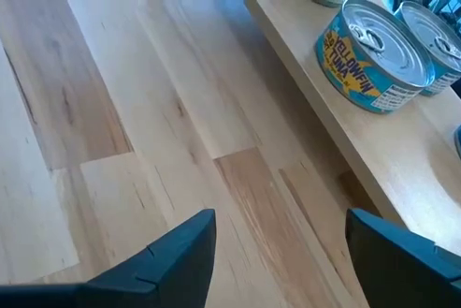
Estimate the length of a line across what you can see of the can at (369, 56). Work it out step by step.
Physical size: about 7.8 cm
Opposite edges: (332, 19), (411, 98)
Apparent size = sqrt((411 - 332)^2 + (98 - 19)^2) = 112 px
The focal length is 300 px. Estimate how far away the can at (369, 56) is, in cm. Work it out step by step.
Depth = focal length * physical size / apparent size = 300 * 7.8 / 112 = 20.9 cm
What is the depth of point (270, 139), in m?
0.229
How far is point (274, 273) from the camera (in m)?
0.179
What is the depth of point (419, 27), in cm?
26.9
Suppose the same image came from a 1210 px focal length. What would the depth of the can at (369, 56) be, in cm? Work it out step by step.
Depth = focal length * physical size / apparent size = 1210 * 7.8 / 112 = 84.3 cm
